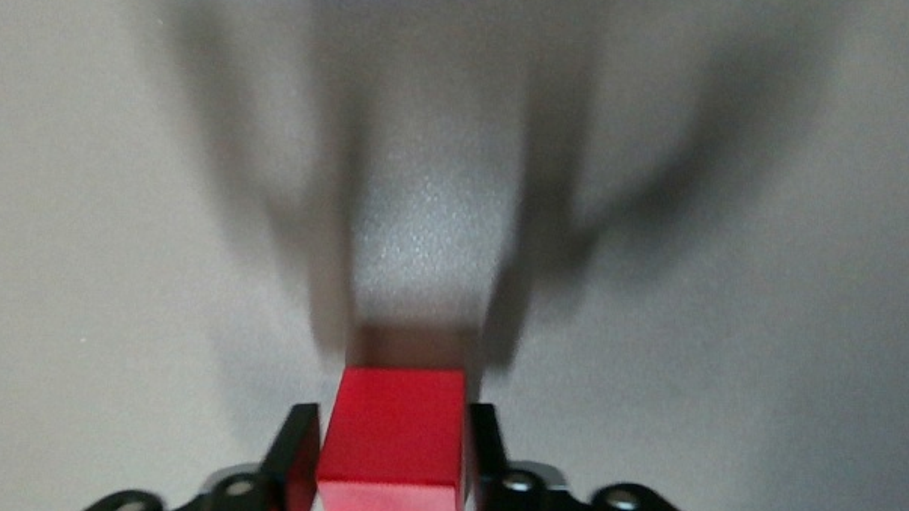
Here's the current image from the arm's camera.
Query: Give a pixel on a red cube, and its distance along the optical axis in millimeters.
Result: (x=395, y=446), 141 mm
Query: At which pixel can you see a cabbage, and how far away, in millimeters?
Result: This image doesn't seem to have a cabbage in it.
